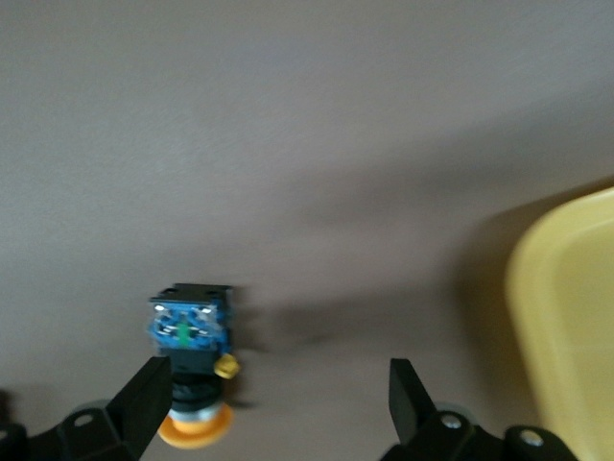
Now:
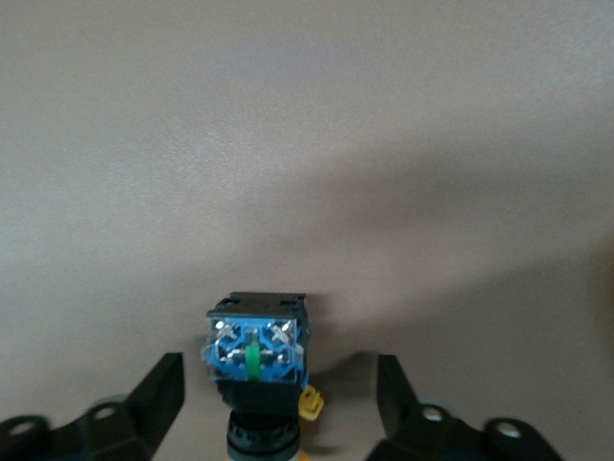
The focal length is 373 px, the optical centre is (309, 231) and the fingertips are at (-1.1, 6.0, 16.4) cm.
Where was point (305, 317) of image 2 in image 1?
[225, 303]
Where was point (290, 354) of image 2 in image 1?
[211, 330]
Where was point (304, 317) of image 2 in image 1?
[224, 303]
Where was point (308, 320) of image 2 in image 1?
[229, 305]
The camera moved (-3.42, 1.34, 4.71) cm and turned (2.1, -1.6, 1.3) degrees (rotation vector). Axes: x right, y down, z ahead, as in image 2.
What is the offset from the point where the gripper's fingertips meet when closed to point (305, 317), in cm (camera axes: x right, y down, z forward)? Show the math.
In image 1: (225, 303)
Lens distortion: small
With the camera's turn undone = (225, 303) rotated by (-2.1, 1.6, -1.3) degrees = (237, 319)
Disparity in x = 237 - 305 = -68 px
Pixels from centre = 237 - 309 = -72 px
Depth = (focal length * move right - pixels from centre * move ahead) / disparity = (373 * (-3.42) - (-72) * 4.71) / (-68) = (-1275.66 - (-339.12)) / (-68) = -936.54 / (-68) = 13.8 cm
Right of the camera = (x - centre x) * depth / focal length = (305 - 309) * 13.8 / 373 = -0.1 cm
Down from the camera = (y - centre y) * depth / focal length = (317 - 231) * 13.8 / 373 = 3.2 cm
Offset = (right, down, depth) - fingertips = (-0.1, 3.2, 13.8) - (-1.1, 6.0, 16.4) = (1.0, -2.8, -2.6) cm
Between the fingers? no
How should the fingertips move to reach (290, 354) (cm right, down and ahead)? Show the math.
In image 1: (211, 330)
Lens distortion: small
With the camera's turn undone = (211, 330) rotated by (-2.1, 1.6, -1.3) degrees = (224, 346)
Disparity in x = 224 - 290 = -66 px
Pixels from centre = 224 - 309 = -85 px
Depth = (focal length * move right - pixels from centre * move ahead) / disparity = (373 * (-3.42) - (-85) * 4.71) / (-66) = (-1275.66 - (-400.35)) / (-66) = -875.31 / (-66) = 13.3 cm
Right of the camera = (x - centre x) * depth / focal length = (290 - 309) * 13.3 / 373 = -0.7 cm
Down from the camera = (y - centre y) * depth / focal length = (354 - 231) * 13.3 / 373 = 4.4 cm
Offset = (right, down, depth) - fingertips = (-0.7, 4.4, 13.3) - (-1.1, 6.0, 16.4) = (0.4, -1.6, -3.1) cm
Between the fingers? no
